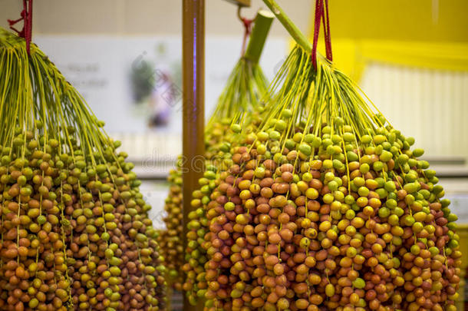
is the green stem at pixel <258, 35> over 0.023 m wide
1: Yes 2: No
1
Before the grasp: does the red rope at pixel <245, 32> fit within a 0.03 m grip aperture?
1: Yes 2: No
1
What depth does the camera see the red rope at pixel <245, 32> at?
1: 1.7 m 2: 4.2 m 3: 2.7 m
1
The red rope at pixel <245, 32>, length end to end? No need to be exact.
0.1 m
